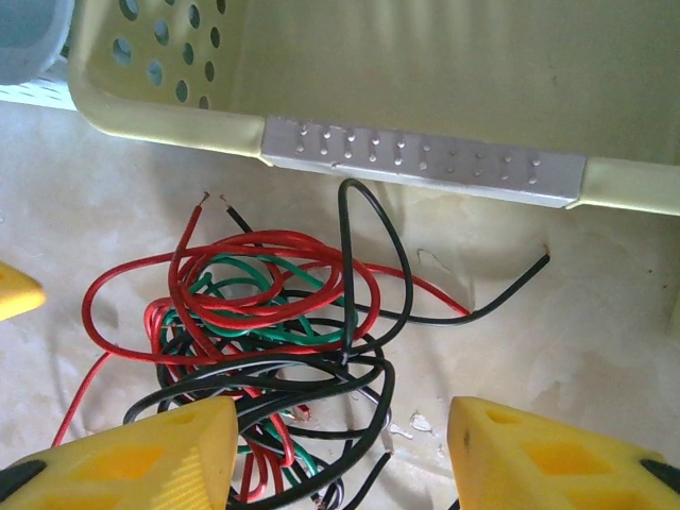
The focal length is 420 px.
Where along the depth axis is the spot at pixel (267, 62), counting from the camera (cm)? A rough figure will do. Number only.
19

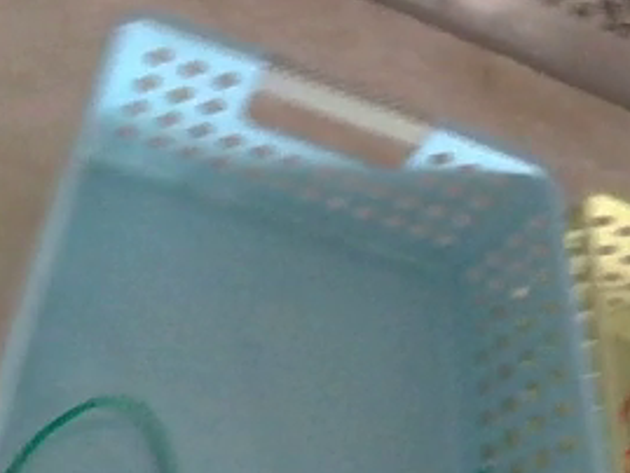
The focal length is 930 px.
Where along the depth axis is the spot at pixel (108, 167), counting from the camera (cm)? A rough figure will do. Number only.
41

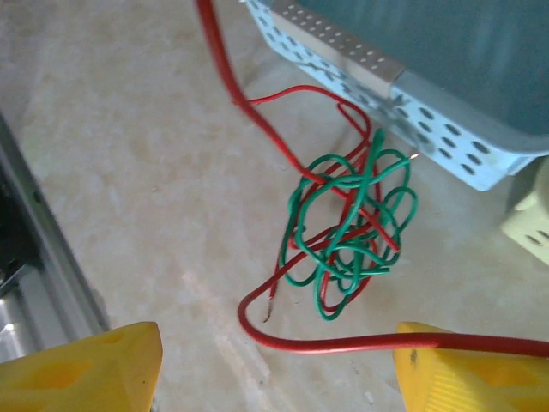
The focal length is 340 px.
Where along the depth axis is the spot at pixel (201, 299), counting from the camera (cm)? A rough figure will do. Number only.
24

